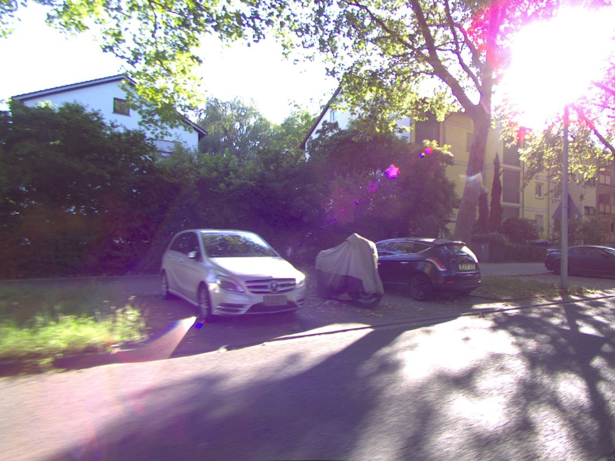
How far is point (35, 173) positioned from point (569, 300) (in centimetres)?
1440

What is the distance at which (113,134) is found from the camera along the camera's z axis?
12.4 meters

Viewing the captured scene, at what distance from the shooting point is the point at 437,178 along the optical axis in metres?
17.8

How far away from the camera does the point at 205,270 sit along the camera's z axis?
20.6 feet

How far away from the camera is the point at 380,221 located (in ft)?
59.7

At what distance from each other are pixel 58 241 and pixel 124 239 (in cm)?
241

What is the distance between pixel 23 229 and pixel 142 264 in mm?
3435

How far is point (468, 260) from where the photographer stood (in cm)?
894

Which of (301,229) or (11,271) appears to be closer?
(11,271)

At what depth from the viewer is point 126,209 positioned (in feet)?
40.4

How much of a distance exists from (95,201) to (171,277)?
7.44 metres

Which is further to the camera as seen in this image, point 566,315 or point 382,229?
point 382,229

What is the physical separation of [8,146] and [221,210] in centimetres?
641

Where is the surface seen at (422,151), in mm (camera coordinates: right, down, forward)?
(5154, -3387, 16947)

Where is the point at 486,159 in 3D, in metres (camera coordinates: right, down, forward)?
(13.85, -5.31, 29.20)

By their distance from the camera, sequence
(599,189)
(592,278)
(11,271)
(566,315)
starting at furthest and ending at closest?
(599,189), (592,278), (11,271), (566,315)

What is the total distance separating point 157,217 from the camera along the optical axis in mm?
12925

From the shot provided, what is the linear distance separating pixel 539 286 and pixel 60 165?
46.6 ft

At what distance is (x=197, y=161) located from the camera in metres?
15.9

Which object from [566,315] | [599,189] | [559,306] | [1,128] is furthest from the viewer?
[599,189]

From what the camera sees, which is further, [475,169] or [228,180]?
[228,180]

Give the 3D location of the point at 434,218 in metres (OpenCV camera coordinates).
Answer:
(6.46, -0.62, 19.17)

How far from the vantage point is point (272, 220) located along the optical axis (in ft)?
51.5
